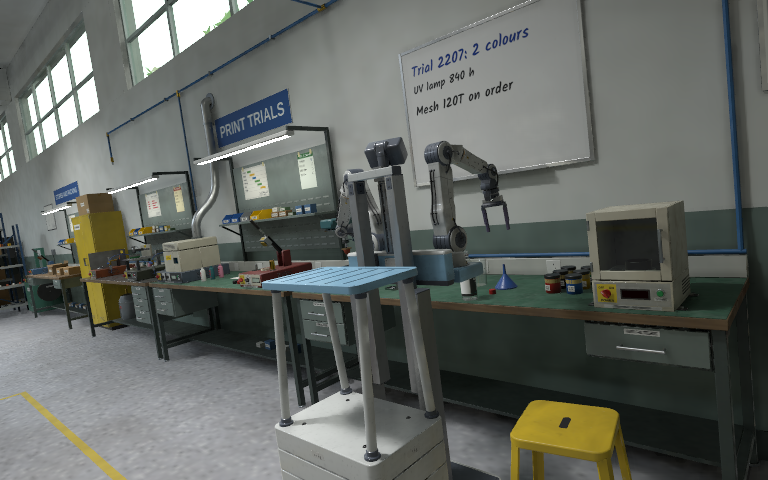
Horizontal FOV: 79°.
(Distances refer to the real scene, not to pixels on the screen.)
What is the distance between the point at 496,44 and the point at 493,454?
2255 millimetres

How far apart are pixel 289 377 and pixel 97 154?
224.80 inches

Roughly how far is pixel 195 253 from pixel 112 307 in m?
3.33

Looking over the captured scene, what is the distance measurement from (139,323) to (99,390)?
217.7 centimetres

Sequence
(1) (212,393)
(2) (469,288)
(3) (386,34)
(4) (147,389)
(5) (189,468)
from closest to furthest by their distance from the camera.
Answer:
(2) (469,288), (5) (189,468), (3) (386,34), (1) (212,393), (4) (147,389)

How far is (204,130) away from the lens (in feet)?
15.88

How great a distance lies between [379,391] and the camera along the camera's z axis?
6.322ft

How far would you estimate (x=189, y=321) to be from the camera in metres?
6.02

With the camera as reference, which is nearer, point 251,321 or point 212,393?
point 212,393

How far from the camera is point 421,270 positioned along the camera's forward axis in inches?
68.51

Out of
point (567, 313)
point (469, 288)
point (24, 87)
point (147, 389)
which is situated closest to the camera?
point (567, 313)

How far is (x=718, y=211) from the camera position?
6.883 ft

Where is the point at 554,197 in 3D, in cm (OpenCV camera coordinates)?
(94.7, -23.6, 259.3)

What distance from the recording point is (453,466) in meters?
1.99

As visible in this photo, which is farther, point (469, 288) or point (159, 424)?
point (159, 424)

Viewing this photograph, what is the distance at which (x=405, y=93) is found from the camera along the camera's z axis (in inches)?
124.38

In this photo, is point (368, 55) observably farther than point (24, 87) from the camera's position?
No

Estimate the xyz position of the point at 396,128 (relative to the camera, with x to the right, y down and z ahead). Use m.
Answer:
(0.088, -0.782, 3.275)

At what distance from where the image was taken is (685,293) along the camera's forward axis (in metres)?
1.82

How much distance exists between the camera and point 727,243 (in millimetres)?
2093

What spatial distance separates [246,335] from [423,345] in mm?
3744

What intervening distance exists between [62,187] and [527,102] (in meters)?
9.48

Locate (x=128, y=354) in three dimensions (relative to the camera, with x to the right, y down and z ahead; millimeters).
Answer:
(-2968, 1330, 5422)
